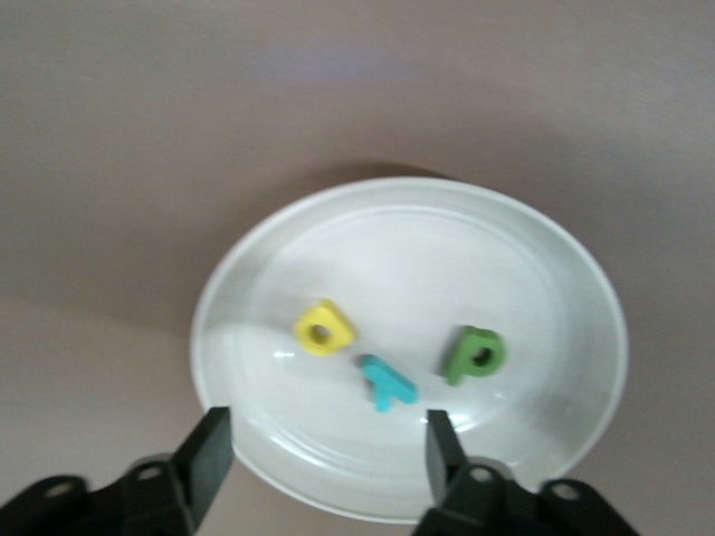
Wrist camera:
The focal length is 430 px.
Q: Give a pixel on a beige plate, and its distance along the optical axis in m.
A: (x=559, y=280), 0.186 meters
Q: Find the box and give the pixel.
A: I can't spot any box.
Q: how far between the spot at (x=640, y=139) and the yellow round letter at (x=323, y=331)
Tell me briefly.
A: About 0.162 meters apart.
